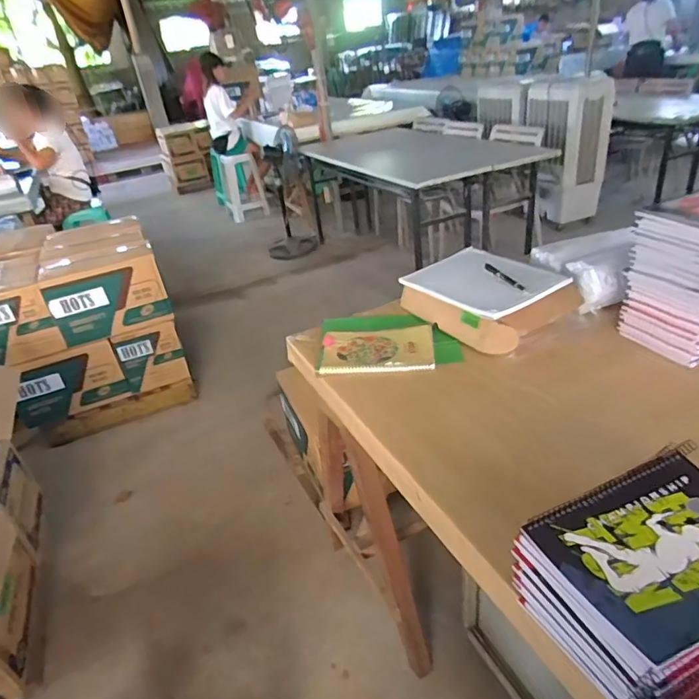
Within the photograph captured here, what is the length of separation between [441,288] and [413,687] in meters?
1.063

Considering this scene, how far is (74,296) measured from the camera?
2.396 metres

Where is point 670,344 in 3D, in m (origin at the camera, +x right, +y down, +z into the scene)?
(0.585, -0.007, 0.921)

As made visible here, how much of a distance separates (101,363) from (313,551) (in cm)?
153.3

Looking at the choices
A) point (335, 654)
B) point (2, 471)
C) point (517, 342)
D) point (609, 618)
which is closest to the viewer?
point (609, 618)

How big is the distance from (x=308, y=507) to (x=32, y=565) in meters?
0.970

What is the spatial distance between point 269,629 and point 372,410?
1098 millimetres

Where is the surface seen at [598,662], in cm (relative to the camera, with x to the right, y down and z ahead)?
(21.3, 26.8, 42.0)

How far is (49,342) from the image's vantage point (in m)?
2.443

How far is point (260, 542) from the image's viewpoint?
1.897 m

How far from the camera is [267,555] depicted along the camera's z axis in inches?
72.33

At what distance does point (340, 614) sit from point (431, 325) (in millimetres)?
1033

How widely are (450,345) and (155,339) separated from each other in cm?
197.6

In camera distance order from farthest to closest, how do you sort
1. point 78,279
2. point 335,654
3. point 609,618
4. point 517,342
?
point 78,279, point 335,654, point 517,342, point 609,618

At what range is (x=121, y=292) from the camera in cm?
245.9

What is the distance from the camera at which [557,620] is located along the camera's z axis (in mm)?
457

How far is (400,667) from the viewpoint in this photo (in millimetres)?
1379

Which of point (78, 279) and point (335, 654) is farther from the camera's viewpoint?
point (78, 279)

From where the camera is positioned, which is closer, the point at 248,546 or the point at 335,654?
the point at 335,654

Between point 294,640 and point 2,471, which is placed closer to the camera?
point 294,640

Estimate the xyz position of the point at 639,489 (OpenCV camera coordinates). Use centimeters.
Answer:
(28.8, 14.0, 49.5)

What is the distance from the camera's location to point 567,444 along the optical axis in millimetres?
737

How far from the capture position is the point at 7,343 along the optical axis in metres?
2.364
